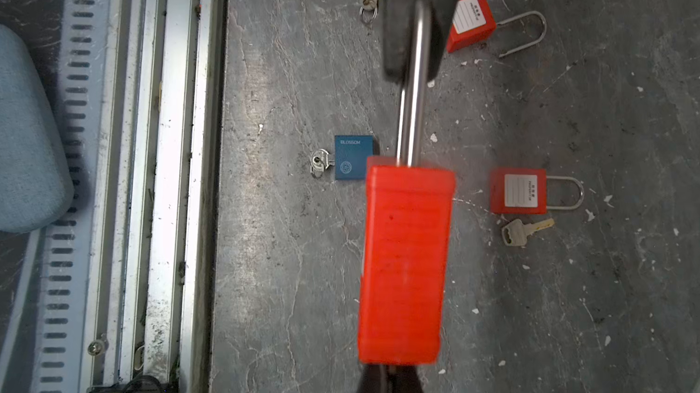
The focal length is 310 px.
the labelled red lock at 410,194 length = 0.045m
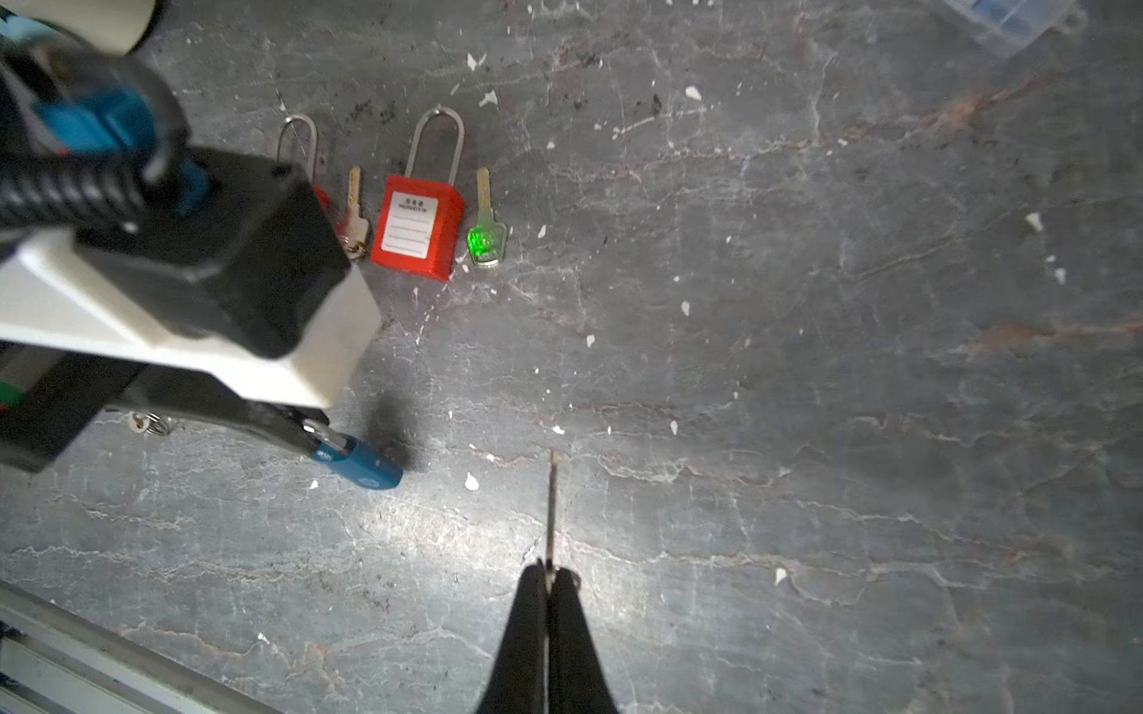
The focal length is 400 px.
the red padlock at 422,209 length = 0.097m
